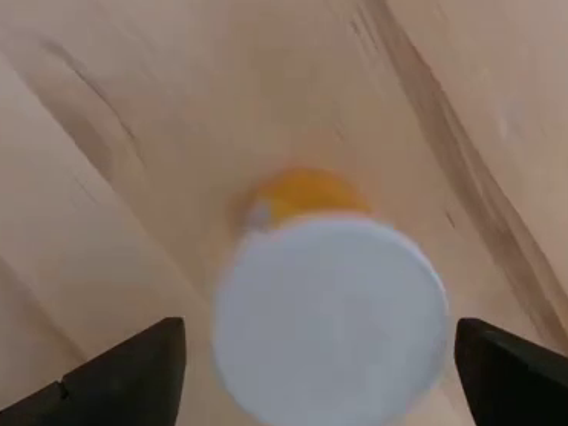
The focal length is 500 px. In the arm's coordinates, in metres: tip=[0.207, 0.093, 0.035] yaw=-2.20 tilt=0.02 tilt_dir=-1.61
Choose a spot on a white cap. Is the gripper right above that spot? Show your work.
White cap: at (336, 339)
Going straight down, the gripper lands at: (328, 336)
Gap right in the picture ≈ 0.000 m
Gap up in the picture ≈ 0.009 m
Picture right, in the arm's axes = (cos(yaw), sin(yaw)) = (cos(-2.20), sin(-2.20)) = (-0.589, -0.808)
Picture up, in the arm's axes = (-sin(yaw), cos(yaw)) = (0.808, -0.589)
Move = gap right × picture right + gap up × picture up = 0.000 × (-0.589, -0.808) + 0.009 × (0.808, -0.589) = (0.007, -0.005) m
New position = tip + move = (0.207, 0.093) + (0.007, -0.005) = (0.214, 0.088) m
Length of the move = √(0.007² + (-0.005)²) = 0.009 m
Lined up (within 0.02 m)? 0.009 < 0.02, so yes
